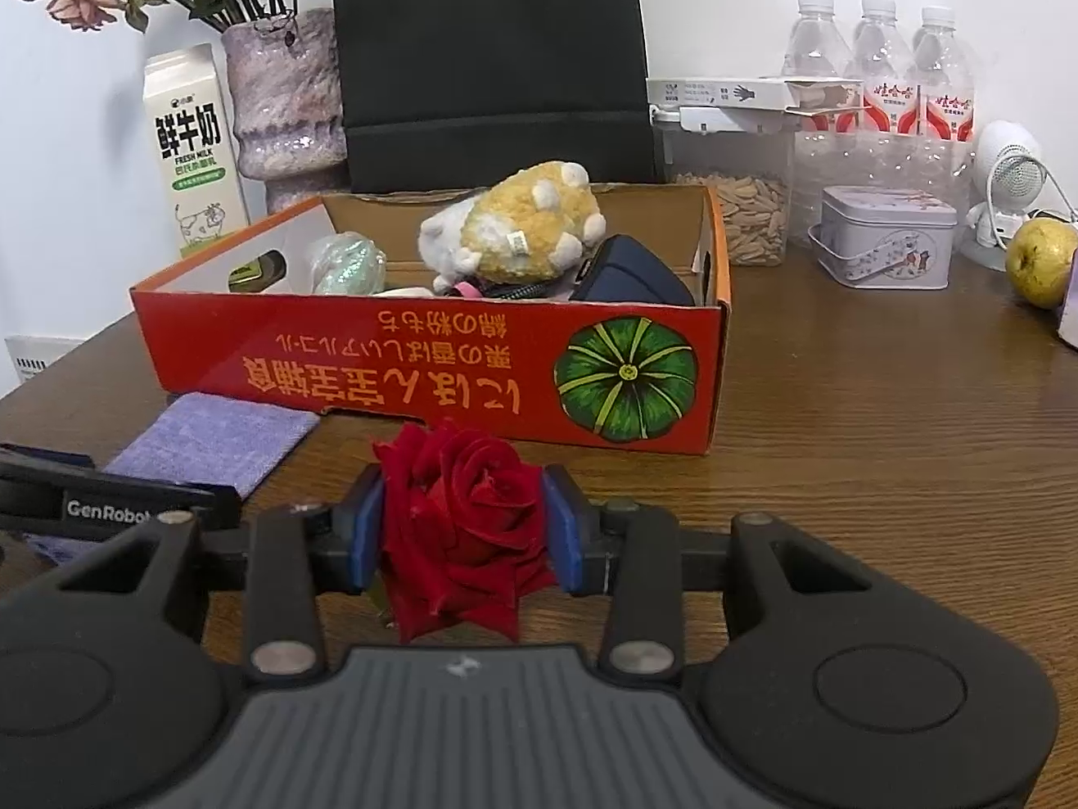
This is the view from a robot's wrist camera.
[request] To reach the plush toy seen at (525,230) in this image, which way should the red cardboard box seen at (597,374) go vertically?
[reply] up
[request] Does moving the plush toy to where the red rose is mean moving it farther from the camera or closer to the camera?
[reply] closer
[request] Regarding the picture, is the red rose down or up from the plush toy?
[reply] down
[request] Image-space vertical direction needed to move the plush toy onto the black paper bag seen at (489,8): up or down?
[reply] up
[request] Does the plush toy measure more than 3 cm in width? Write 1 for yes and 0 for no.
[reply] 1
